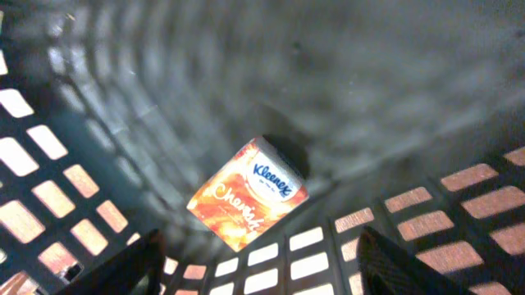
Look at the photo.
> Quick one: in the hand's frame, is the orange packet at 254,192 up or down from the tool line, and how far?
Down by 3.2 centimeters.
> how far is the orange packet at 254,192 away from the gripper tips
8.2 centimeters.
